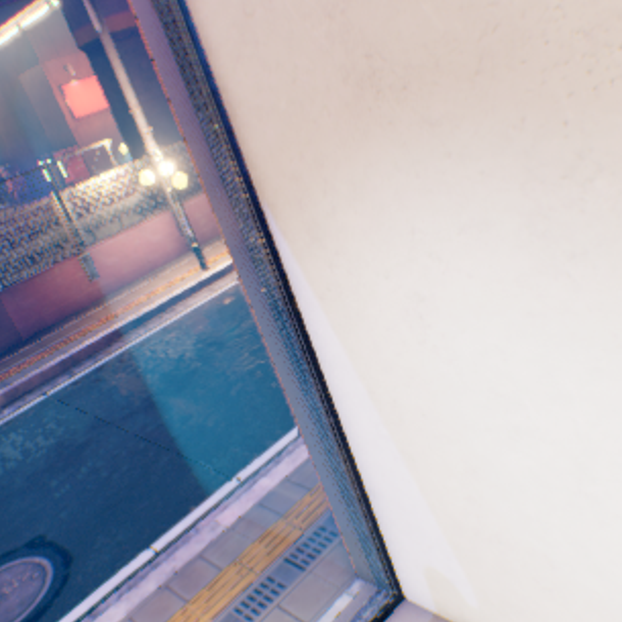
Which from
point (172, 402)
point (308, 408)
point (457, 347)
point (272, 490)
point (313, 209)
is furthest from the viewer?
point (172, 402)

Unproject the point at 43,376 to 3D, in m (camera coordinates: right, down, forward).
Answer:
(-4.35, 1.09, 10.80)

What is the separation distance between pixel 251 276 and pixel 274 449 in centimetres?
359

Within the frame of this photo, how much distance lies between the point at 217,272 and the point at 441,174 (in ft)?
35.4

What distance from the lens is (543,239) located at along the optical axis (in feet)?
7.27

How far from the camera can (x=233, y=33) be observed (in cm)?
282

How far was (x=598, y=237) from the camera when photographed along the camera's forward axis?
6.78 ft

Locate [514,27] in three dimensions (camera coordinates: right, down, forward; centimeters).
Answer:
(61, -83, 195)

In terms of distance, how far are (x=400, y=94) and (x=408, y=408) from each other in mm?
1537

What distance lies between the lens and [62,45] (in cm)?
3111

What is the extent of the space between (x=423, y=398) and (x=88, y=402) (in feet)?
24.9

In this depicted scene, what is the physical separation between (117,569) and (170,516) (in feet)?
2.26

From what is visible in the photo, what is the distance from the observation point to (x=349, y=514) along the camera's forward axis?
421 centimetres

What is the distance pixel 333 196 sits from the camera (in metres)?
2.86

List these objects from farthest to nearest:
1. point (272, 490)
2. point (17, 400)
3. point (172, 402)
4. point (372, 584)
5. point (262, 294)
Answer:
point (17, 400) → point (172, 402) → point (272, 490) → point (372, 584) → point (262, 294)

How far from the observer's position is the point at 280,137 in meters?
2.93

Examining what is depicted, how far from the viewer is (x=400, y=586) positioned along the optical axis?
166 inches

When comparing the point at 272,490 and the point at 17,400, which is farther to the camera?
the point at 17,400

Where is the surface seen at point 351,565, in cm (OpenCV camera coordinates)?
(30, 186, 466)

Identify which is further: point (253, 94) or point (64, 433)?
point (64, 433)

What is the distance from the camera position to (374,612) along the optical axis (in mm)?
4112

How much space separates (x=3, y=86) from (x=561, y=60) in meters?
38.9
